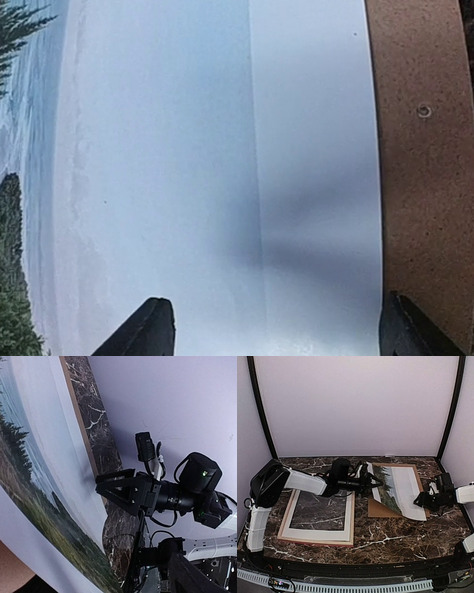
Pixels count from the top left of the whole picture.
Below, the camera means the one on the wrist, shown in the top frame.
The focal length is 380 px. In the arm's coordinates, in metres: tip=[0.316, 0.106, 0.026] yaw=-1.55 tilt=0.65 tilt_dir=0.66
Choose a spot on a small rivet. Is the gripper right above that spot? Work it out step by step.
Small rivet: pixel (426, 111)
Where the gripper would land: (297, 299)
Error right in the picture ≈ 0.036 m
Error up in the picture ≈ 0.056 m
Picture right, in the arm's axes = (cos(yaw), sin(yaw)) = (cos(-1.55), sin(-1.55)) = (0.021, -1.000)
Picture up, in the arm's axes = (-sin(yaw), cos(yaw)) = (1.000, 0.021)
Move = error right · picture right + error up · picture up = 0.036 · (0.021, -1.000) + 0.056 · (1.000, 0.021) = (0.057, -0.035) m
Target = tip + move = (0.316, 0.106) + (0.057, -0.035) = (0.373, 0.071) m
Distance to move = √(0.057² + (-0.035)²) = 0.067 m
Lined up (within 0.02 m)? 0.067 ≥ 0.02, so no
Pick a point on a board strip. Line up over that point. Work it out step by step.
Board strip: pixel (418, 81)
Where the gripper would land: (297, 299)
Error right in the picture ≈ 0.034 m
Error up in the picture ≈ 0.064 m
Picture right, in the arm's axes = (cos(yaw), sin(yaw)) = (cos(-1.55), sin(-1.55)) = (0.021, -1.000)
Picture up, in the arm's axes = (-sin(yaw), cos(yaw)) = (1.000, 0.021)
Move = error right · picture right + error up · picture up = 0.034 · (0.021, -1.000) + 0.064 · (1.000, 0.021) = (0.065, -0.033) m
Target = tip + move = (0.316, 0.106) + (0.065, -0.033) = (0.381, 0.073) m
Distance to move = √(0.065² + (-0.033)²) = 0.073 m
Lined up to begin with (within 0.02 m)? 0.073 ≥ 0.02, so no
